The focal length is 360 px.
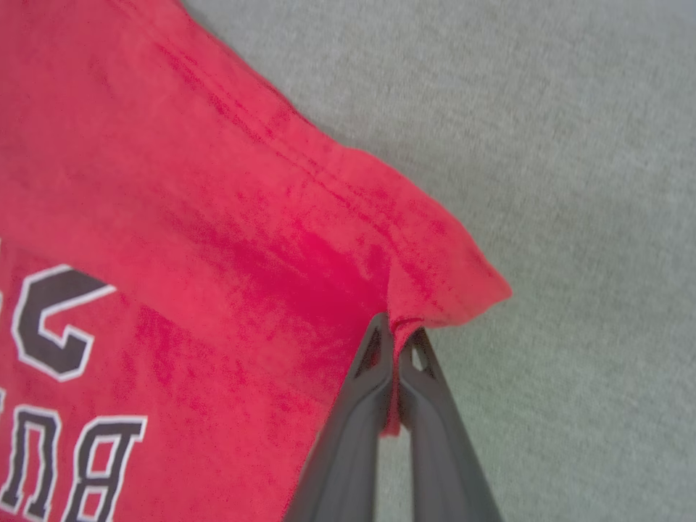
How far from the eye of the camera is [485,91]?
0.500 feet

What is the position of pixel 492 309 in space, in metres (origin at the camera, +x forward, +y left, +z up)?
(0.146, -0.061, -0.021)

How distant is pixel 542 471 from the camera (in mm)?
144

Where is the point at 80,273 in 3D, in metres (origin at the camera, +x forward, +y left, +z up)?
(0.164, 0.113, -0.005)

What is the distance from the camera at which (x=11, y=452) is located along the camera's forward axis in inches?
6.59

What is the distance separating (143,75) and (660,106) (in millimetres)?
236

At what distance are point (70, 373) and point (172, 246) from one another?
72 mm

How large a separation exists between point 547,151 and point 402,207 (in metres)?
0.07

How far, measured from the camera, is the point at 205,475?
0.513ft

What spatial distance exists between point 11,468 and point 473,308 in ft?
0.70

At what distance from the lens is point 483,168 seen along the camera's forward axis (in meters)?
0.15

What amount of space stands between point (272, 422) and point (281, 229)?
0.08 metres

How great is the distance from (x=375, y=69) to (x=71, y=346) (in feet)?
0.58

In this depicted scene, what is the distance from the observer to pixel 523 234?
147mm

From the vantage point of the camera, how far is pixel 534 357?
14.4 cm

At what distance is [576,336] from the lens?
5.64 inches

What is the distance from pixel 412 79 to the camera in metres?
0.15

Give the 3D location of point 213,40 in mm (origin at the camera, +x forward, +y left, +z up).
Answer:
(160, 58, 95)
